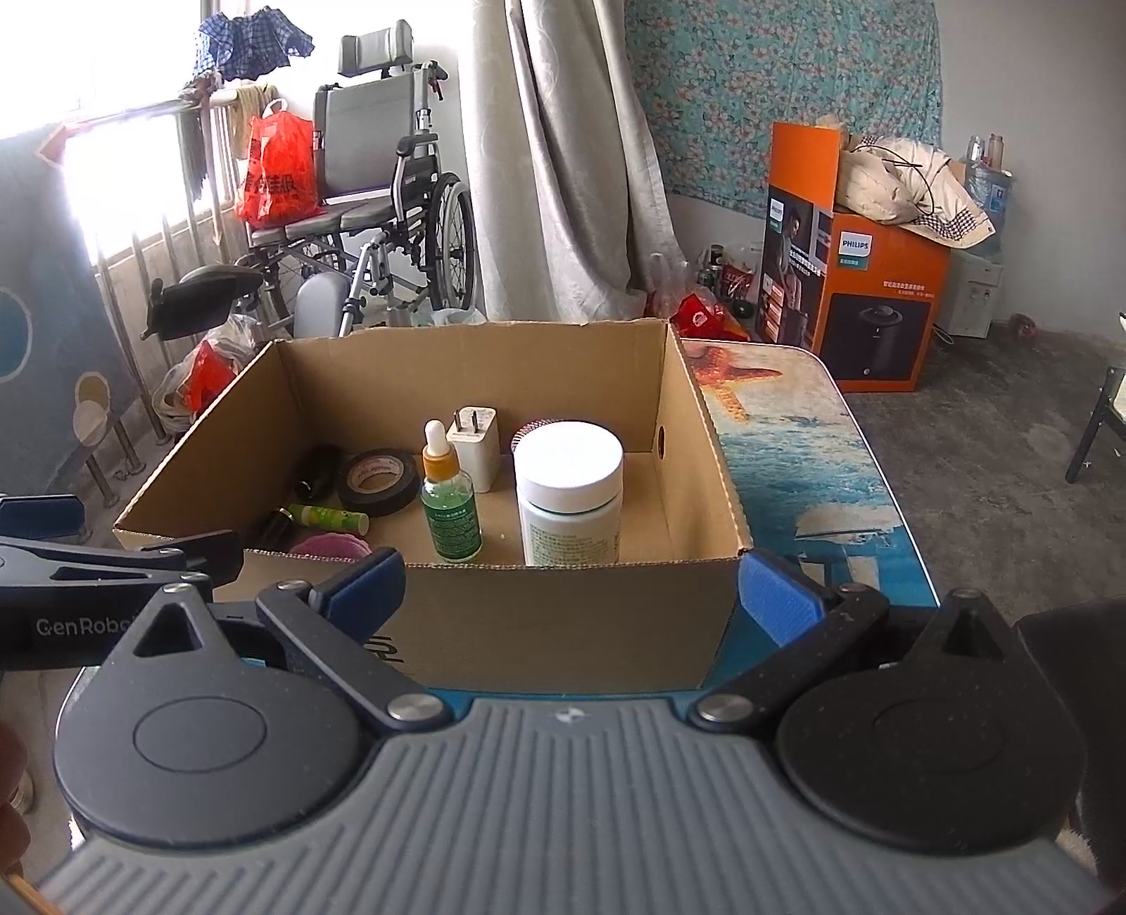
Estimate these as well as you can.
If this photo were flipped top-to-bottom, would the tape roll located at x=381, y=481 appear to the left or right of the lid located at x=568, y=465? Format: JSON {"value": "left"}
Sorting objects by depth in ascending order, with depth measured from the camera, which comes last, the lid or the tape roll? Format: JSON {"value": "the tape roll"}
